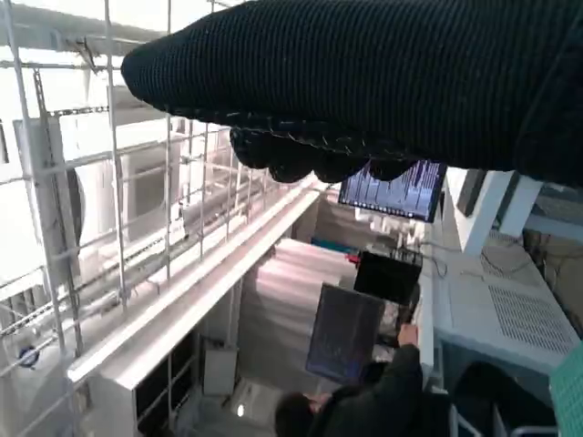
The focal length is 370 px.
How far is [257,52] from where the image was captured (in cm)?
6.3

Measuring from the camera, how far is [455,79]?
54mm

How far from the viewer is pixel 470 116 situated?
0.180ft

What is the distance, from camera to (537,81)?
1.97 inches

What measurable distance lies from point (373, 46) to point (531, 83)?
0.90 inches

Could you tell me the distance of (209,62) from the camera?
2.68 inches

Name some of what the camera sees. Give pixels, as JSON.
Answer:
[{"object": "seated person", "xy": [363, 401]}]

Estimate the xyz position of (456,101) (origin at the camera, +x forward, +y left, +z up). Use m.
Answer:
(0.055, -0.025, 0.017)

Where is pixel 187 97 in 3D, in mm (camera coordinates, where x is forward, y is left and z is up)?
(73, 21, 24)

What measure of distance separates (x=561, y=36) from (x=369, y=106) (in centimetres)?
2.6

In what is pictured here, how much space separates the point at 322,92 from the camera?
6.2 centimetres

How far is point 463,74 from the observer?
0.177ft

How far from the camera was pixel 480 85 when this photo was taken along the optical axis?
0.174ft
